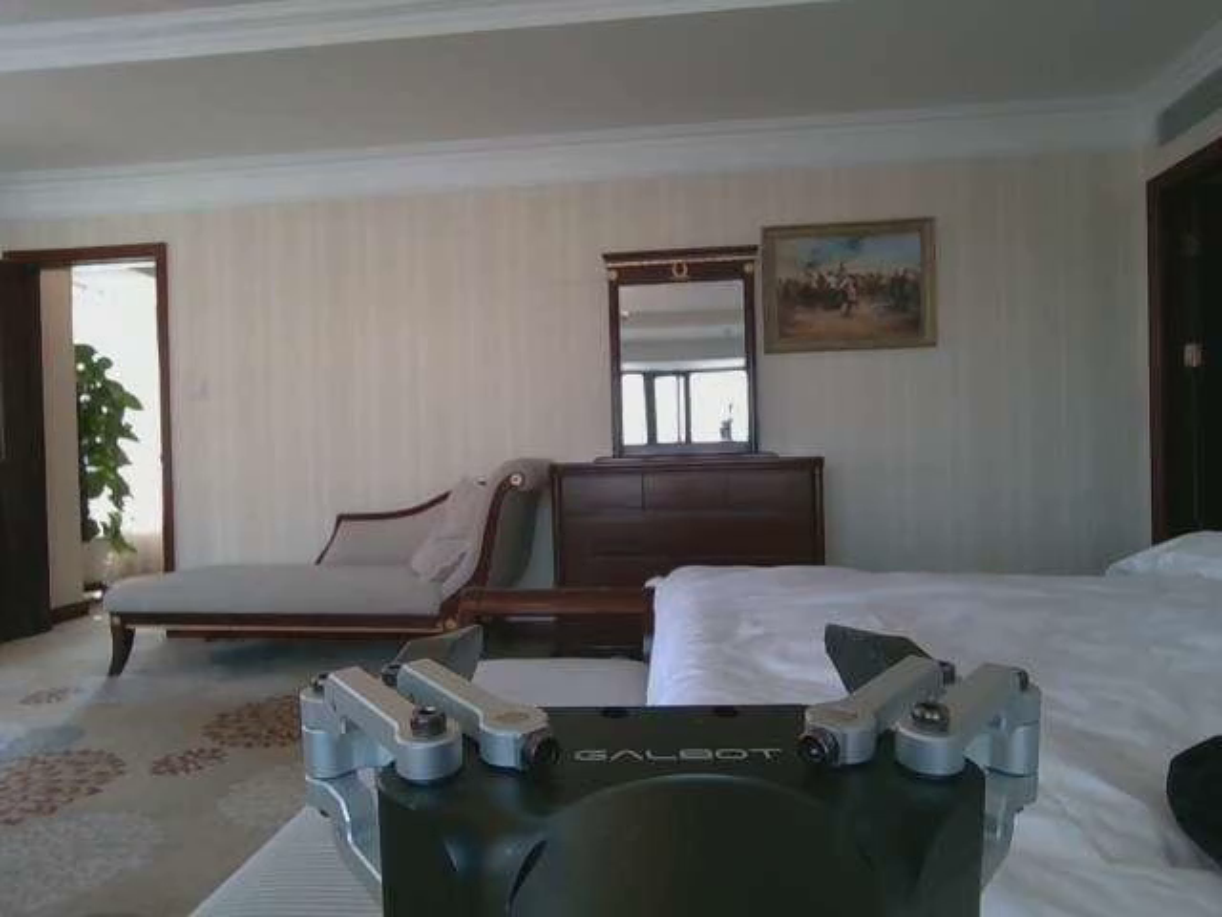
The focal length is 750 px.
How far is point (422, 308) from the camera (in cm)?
374.6
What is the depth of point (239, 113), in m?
3.316
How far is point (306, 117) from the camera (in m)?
3.352
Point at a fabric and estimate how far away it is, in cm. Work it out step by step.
Pixel: (277, 587)
Edges: (113, 587), (438, 591)
Size in pixels = sqrt((438 - 113)^2 + (591 - 587)^2) = 325 px
Physical size: about 141.0 cm
Depth = focal length * physical size / size in pixels = 750 * 141.0 / 325 = 325.4 cm
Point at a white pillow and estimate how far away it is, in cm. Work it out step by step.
Pixel: (451, 539)
Edges: (426, 580), (482, 484)
Size in pixels = sqrt((482 - 426)^2 + (580 - 484)^2) = 111 px
Physical size: about 49.4 cm
Depth = focal length * physical size / size in pixels = 750 * 49.4 / 111 = 333.8 cm
